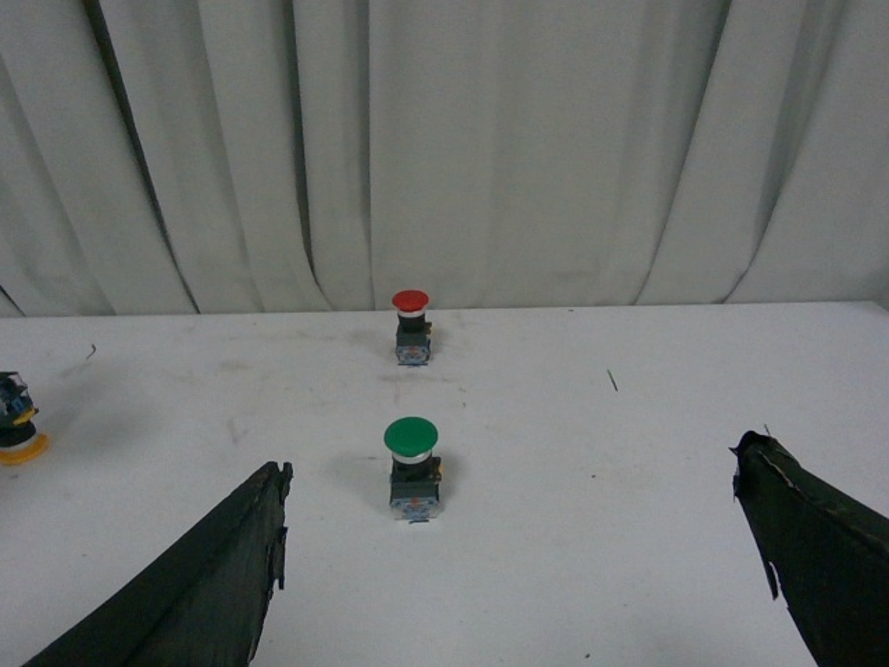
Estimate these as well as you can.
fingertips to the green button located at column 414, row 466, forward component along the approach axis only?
219 mm
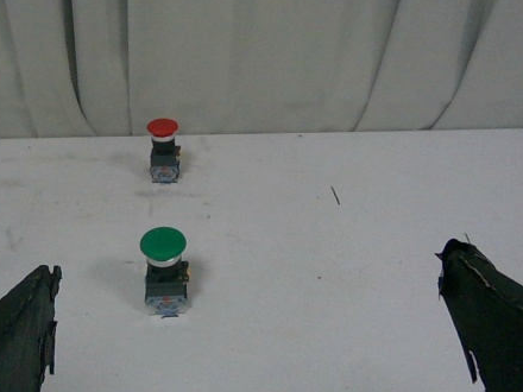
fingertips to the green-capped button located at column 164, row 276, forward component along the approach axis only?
221 mm
